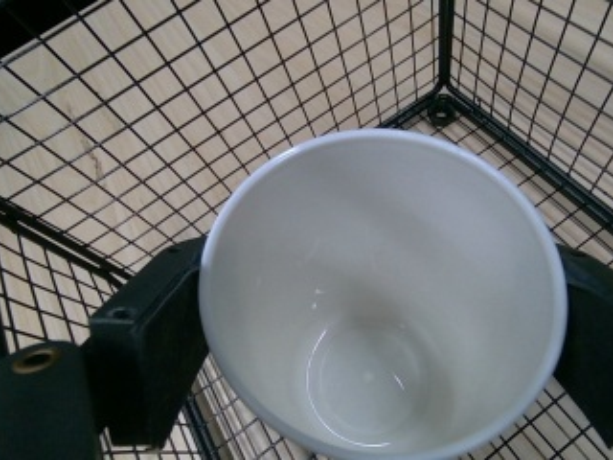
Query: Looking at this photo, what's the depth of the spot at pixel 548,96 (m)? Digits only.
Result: 0.220
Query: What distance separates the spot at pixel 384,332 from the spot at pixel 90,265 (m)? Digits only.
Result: 0.134
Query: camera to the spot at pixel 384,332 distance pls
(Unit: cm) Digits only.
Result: 13.0
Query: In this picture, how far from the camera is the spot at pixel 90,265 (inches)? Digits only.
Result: 7.4
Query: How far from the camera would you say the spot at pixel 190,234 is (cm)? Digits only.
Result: 24.2
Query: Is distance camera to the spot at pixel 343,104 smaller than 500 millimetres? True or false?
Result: True.
